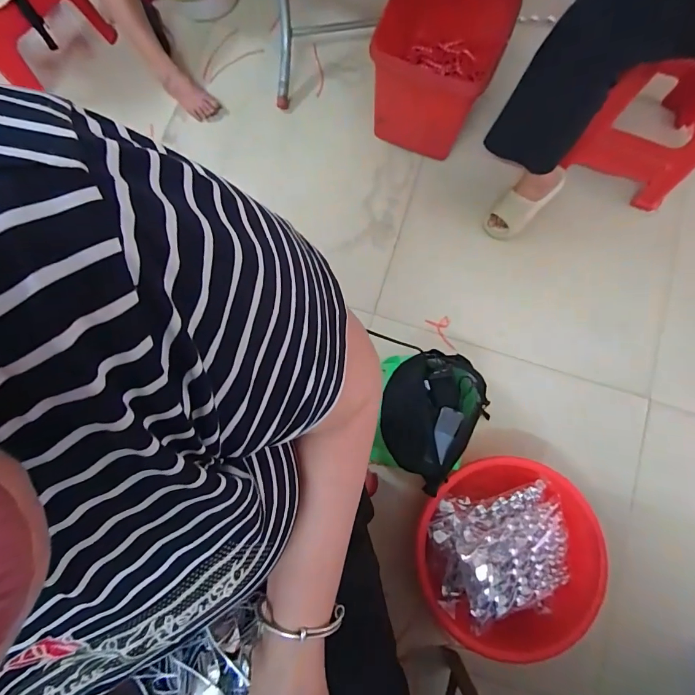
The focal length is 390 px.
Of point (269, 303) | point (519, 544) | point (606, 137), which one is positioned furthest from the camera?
point (606, 137)

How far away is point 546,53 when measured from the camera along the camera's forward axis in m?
0.767

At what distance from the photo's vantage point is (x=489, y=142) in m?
0.978

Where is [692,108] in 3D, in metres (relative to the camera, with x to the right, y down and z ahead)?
(1.060, -0.734, 1.206)

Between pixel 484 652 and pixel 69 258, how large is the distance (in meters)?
1.066

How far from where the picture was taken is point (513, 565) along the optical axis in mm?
839

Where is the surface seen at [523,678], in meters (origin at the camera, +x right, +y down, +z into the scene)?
(0.453, 0.852, 1.006)

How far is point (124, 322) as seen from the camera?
106 mm

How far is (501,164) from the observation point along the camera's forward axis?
1168 millimetres

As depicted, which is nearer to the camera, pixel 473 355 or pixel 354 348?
pixel 354 348

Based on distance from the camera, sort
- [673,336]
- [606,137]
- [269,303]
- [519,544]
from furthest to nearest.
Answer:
[673,336] > [606,137] > [519,544] > [269,303]

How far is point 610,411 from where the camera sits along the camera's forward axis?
1.068 meters

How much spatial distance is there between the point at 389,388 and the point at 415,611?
0.657 metres

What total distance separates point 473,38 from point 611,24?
0.520 metres

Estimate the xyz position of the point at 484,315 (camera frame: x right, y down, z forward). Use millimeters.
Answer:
(395, -92, 1130)

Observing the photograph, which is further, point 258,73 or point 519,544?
point 258,73

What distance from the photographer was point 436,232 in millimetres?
1182

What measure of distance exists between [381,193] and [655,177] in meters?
0.776

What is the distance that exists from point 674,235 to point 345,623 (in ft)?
4.954

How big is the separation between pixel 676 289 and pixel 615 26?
4.650 feet

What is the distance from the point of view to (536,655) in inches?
32.85

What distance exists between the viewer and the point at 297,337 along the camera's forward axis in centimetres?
18.8

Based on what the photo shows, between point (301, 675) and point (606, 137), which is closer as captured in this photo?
point (301, 675)
